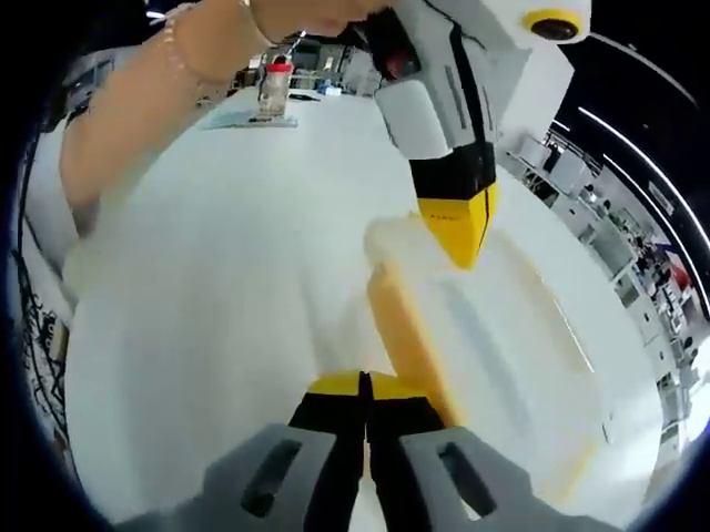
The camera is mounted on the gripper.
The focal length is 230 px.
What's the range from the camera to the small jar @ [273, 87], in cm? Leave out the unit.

43.7

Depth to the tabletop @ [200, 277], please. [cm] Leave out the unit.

16.3

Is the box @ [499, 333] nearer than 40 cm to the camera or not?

yes

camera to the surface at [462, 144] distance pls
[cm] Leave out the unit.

7.2

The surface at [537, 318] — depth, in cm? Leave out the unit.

24.1

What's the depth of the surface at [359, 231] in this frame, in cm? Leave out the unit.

25.6

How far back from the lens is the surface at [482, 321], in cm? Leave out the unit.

21.3

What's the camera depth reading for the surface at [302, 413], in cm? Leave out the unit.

6.6

